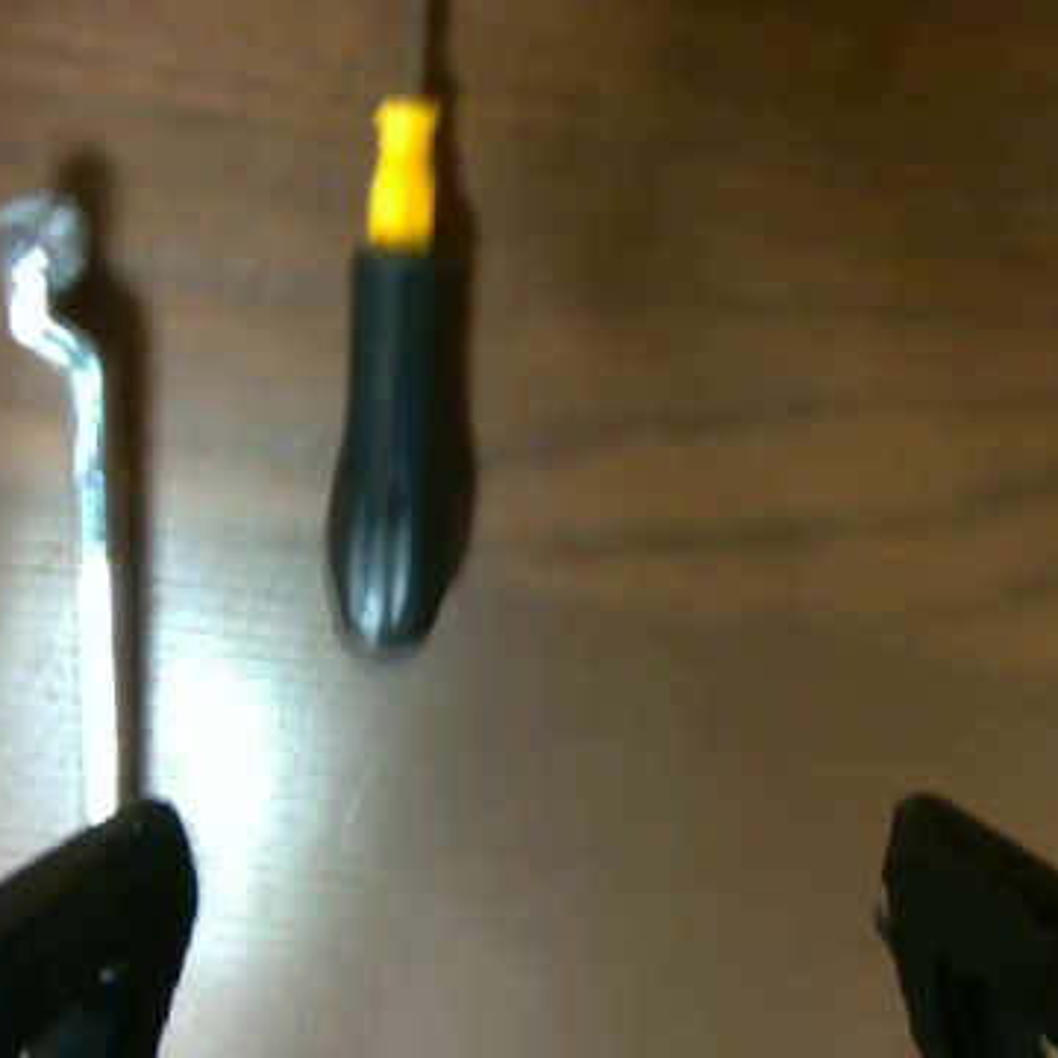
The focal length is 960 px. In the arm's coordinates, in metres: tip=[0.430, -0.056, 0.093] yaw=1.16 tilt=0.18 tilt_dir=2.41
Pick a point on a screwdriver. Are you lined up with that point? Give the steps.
Screwdriver: pixel (389, 518)
Spot straight below the gripper: (493, 567)
Offset right in the image ~ -0.019 m
Offset up in the image ~ 0.016 m
Image right, in the arm's axes = (cos(yaw), sin(yaw)) = (cos(1.16), sin(1.16)) = (0.399, 0.917)
Image up, in the arm's axes = (-sin(yaw), cos(yaw)) = (-0.917, 0.399)
Move = offset right * image right + offset up * image up = -0.019 * (0.399, 0.917) + 0.016 * (-0.917, 0.399) = (-0.022, -0.011) m
Goal = tip + move = (0.430, -0.056) + (-0.022, -0.011) = (0.408, -0.067) m
Distance to move = sqrt((-0.022)**2 + (-0.011)**2) = 0.025 m
Lined up (within 0.02 m)? 0.025 >= 0.02, so no
